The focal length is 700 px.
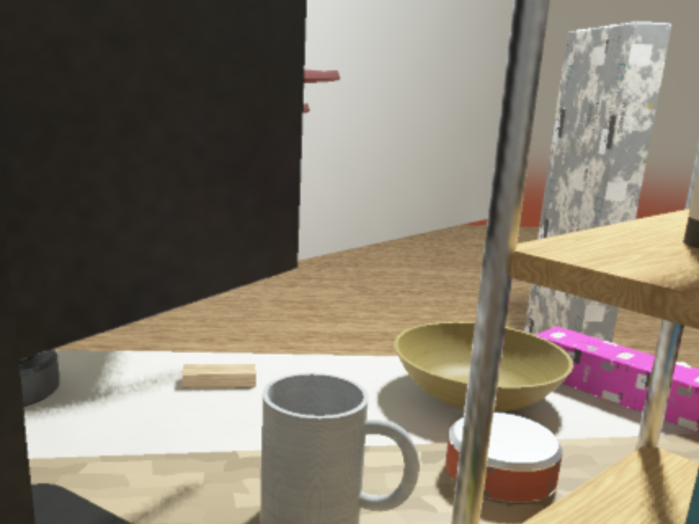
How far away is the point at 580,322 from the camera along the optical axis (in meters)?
2.05

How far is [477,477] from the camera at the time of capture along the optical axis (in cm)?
39.1

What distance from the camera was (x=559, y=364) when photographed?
686 mm

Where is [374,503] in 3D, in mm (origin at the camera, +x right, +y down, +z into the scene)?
(17, 159, 452)

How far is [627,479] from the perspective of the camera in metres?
0.52

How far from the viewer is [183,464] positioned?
529mm

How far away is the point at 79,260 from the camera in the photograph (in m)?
0.38

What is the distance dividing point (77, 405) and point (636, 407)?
522 millimetres

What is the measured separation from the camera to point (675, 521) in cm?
47.4

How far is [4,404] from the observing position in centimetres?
32.1

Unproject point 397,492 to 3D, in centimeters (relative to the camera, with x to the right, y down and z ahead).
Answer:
(3.1, 14.9, 44.7)

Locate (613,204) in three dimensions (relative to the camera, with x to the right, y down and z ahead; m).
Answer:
(0.711, -0.152, 1.944)

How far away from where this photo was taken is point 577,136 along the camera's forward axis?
7.009 ft
